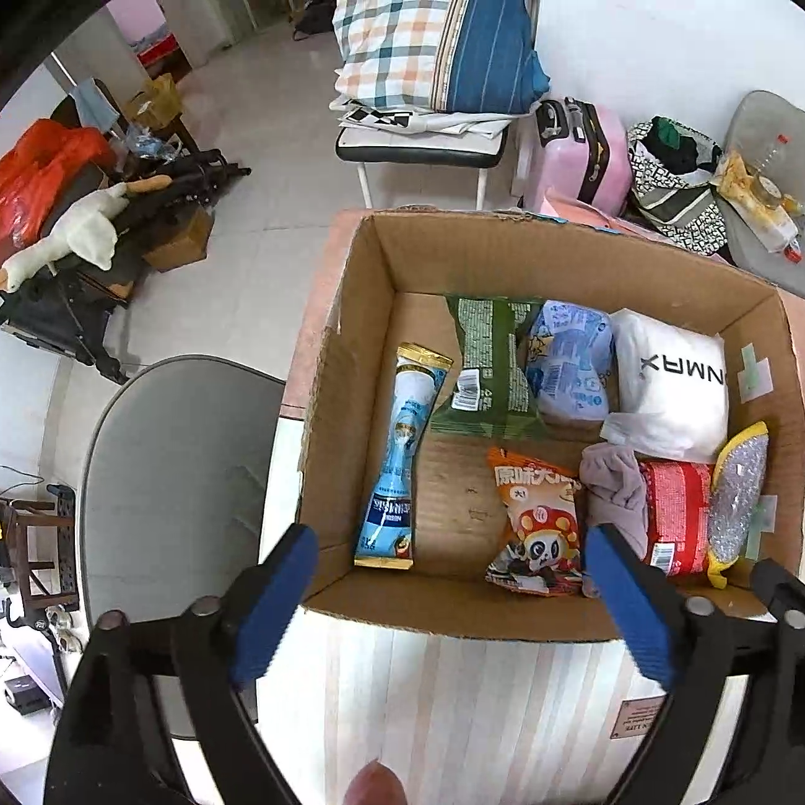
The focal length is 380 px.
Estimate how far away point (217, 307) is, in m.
1.157
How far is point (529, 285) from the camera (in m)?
0.291
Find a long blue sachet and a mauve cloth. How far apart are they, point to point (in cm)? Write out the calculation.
Long blue sachet: at (395, 458), depth ≈ 26.7 cm
Mauve cloth: at (615, 488), depth ≈ 24.9 cm
Gap across the image ≈ 15.7 cm
Depth gap = 26.7 - 24.9 = 1.8 cm
Distance = √(gap across the image² + depth gap²) = √(15.7² + 1.8²) = 15.8 cm
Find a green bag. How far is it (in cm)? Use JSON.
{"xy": [494, 366], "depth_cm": 25.8}
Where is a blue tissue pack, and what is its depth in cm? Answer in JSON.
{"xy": [568, 359], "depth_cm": 27.3}
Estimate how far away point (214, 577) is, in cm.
27.9
